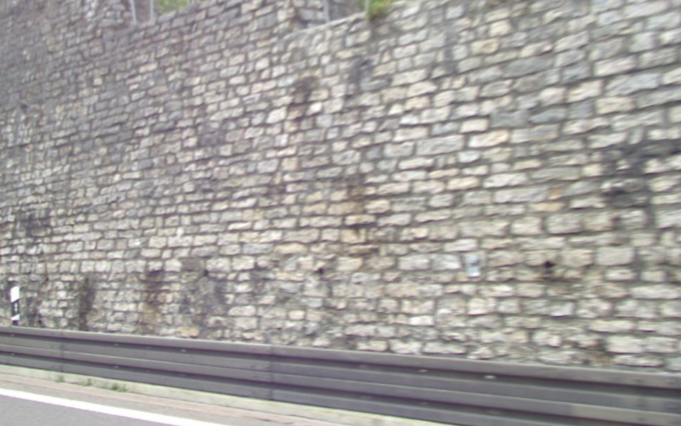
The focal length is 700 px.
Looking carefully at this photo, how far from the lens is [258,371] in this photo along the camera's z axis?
7982 mm

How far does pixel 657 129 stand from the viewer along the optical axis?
7.00m

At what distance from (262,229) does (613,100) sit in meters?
4.21

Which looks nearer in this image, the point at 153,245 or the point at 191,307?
the point at 191,307

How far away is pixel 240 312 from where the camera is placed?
8.96 meters

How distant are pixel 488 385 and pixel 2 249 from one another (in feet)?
31.3

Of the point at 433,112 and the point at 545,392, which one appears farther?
the point at 433,112

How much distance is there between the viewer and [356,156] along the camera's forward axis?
8.74 meters

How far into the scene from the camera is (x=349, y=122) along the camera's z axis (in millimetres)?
8927

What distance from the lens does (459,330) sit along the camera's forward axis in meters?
7.42

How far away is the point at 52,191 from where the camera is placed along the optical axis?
1183cm

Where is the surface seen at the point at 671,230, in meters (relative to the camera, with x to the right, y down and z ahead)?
(2.83, 0.17, 6.68)

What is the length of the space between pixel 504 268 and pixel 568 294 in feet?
2.14

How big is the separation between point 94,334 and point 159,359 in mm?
2159

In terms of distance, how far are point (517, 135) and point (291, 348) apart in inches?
130

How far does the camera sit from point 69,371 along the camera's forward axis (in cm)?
979

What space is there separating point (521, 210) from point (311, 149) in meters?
2.85

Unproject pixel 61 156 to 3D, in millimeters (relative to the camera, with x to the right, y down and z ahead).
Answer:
(-4966, -1007, 11929)

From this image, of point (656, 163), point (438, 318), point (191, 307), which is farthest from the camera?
point (191, 307)

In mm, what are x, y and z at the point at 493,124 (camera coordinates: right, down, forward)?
(1566, -889, 7846)

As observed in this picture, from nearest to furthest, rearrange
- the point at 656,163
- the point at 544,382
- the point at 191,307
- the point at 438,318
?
the point at 544,382, the point at 656,163, the point at 438,318, the point at 191,307

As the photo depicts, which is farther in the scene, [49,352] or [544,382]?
[49,352]

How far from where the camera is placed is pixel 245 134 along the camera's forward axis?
9743 mm
